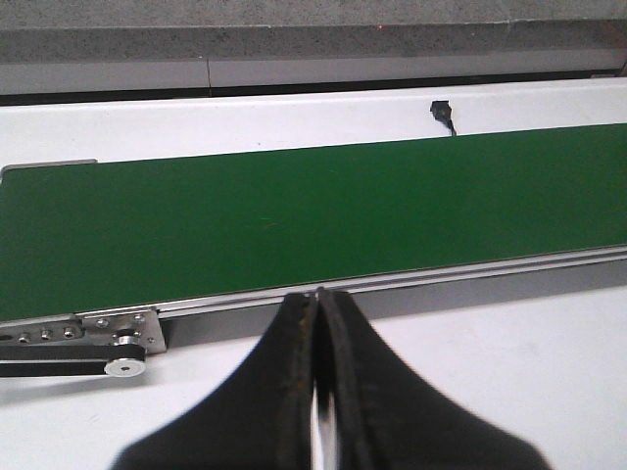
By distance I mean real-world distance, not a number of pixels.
The point at x=419, y=92 lies at a distance from the point at x=297, y=233 of about 0.348 m.
The point at x=506, y=121 sits 0.616 m from the camera.
Subtracting the depth of the point at x=527, y=374 from that of the point at x=419, y=92 gives 0.250 m.
